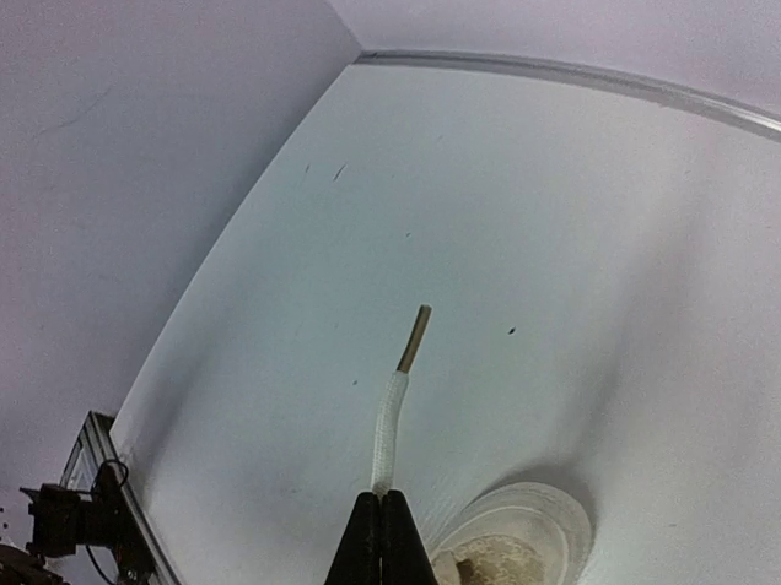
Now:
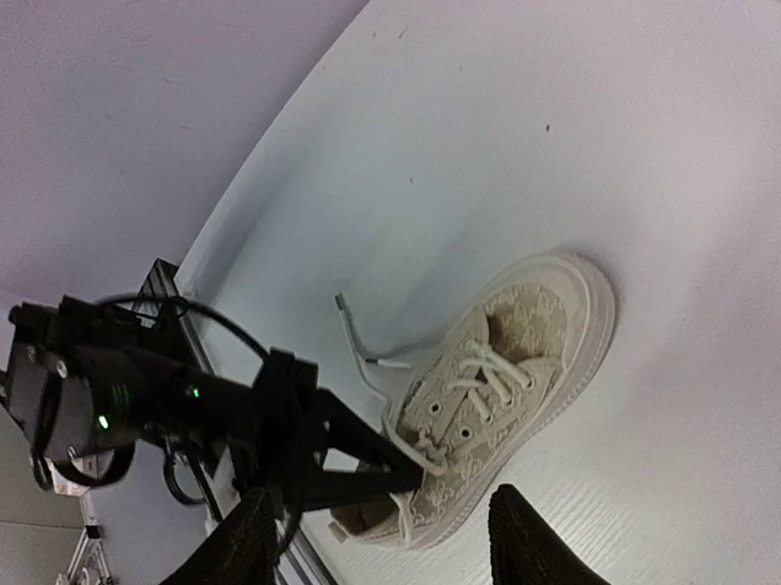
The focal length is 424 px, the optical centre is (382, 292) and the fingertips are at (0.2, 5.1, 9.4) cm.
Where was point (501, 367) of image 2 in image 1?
out of view
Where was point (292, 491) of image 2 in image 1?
out of view
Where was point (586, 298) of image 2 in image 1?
[564, 549]
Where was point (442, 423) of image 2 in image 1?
out of view
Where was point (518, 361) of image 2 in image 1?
out of view
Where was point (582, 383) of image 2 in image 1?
out of view
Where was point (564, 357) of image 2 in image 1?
out of view
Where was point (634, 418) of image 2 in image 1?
out of view
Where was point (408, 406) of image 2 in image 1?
out of view
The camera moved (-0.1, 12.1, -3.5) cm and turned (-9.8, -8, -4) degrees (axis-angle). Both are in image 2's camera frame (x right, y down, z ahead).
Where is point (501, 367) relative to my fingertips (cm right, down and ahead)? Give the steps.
Match in image 1: out of view, so can't triangulate
Depth by eye ≈ 25.8 cm
Right of the camera ≈ 7.5 cm
Down from the camera ≈ 4.7 cm
Offset = (right, down, depth) − fingertips = (7.5, 4.7, 25.8) − (0.2, 5.1, 9.4) = (7.3, -0.4, 16.4) cm
Would closing now pinch that exact spot? no
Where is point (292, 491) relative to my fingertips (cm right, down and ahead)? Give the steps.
Match in image 1: out of view, so can't triangulate
Depth by eye ≈ 19.8 cm
Right of the camera ≈ -4.6 cm
Down from the camera ≈ 10.2 cm
Offset = (right, down, depth) − fingertips = (-4.6, 10.2, 19.8) − (0.2, 5.1, 9.4) = (-4.8, 5.1, 10.4) cm
Would closing now pinch that exact spot? no
